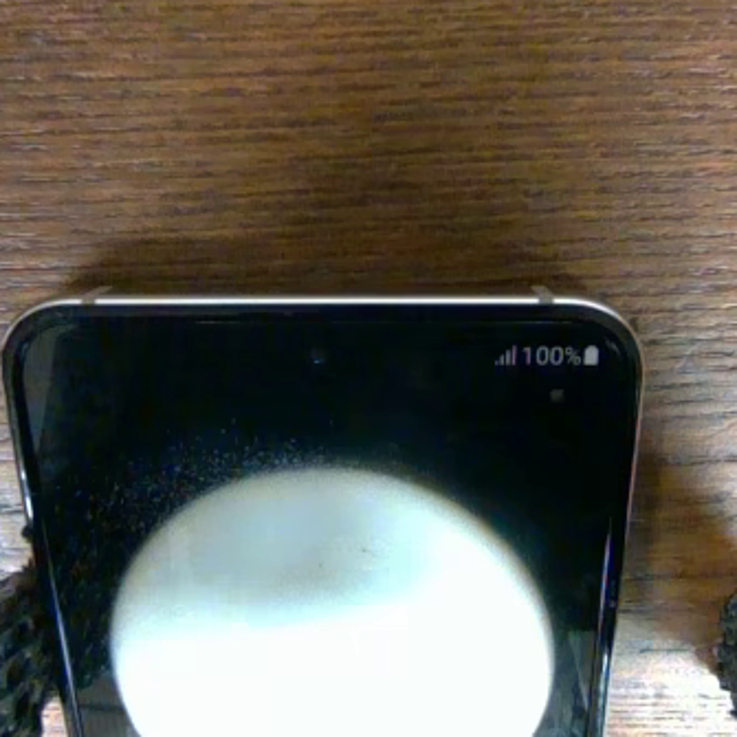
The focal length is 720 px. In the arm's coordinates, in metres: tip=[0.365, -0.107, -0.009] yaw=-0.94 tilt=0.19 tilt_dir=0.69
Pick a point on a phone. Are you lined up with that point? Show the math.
Phone: pixel (324, 414)
Spot straight below the gripper: (401, 621)
Error right in the picture ≈ -0.009 m
Error up in the picture ≈ 0.031 m
Picture right, in the arm's axes = (cos(yaw), sin(yaw)) = (cos(-0.94), sin(-0.94)) = (0.590, -0.808)
Picture up, in the arm's axes = (-sin(yaw), cos(yaw)) = (0.808, 0.590)
Move = error right * picture right + error up * picture up = -0.009 * (0.590, -0.808) + 0.031 * (0.808, 0.590) = (0.020, 0.026) m
New position = tip + move = (0.365, -0.107) + (0.020, 0.026) = (0.385, -0.081) m
Length of the move = sqrt(0.020^2 + 0.026^2) = 0.033 m
Lined up (within 0.02 m)? 0.033 >= 0.02, so no
